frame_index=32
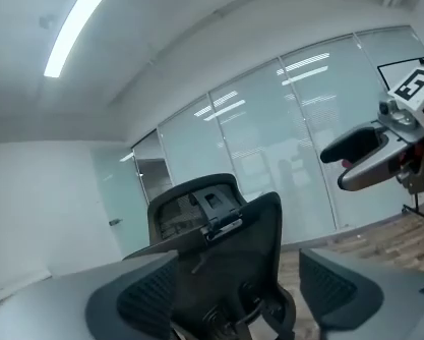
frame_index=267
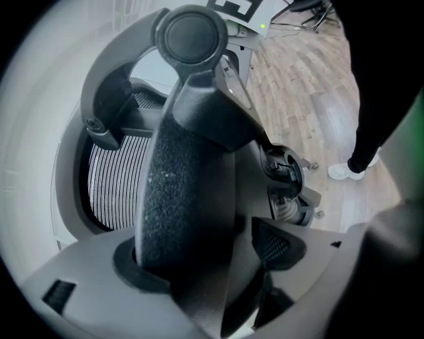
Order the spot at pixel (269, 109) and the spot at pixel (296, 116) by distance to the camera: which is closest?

the spot at pixel (296, 116)

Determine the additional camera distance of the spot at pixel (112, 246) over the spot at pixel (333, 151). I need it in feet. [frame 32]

6.1 ft

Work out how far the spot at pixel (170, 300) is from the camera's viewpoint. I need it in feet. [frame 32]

0.2 ft

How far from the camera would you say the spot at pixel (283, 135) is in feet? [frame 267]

2.8 ft

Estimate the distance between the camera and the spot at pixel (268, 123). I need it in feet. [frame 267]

3.4 ft

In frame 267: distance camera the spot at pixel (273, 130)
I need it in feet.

3.2 ft

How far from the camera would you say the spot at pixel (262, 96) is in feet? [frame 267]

3.7 ft

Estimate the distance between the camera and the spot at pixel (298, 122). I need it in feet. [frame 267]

2.4 ft

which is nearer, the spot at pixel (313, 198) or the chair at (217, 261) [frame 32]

the chair at (217, 261)

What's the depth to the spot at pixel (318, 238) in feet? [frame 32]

4.8 ft

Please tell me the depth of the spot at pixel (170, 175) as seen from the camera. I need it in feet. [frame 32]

8.4 ft

